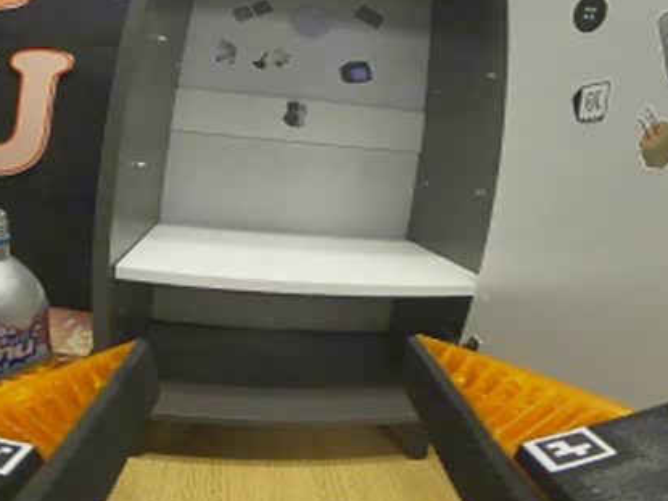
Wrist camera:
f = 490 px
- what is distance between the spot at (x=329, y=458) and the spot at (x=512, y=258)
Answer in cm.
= 36.8
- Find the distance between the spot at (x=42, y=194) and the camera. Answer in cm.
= 78.8
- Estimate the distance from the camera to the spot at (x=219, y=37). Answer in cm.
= 64.6
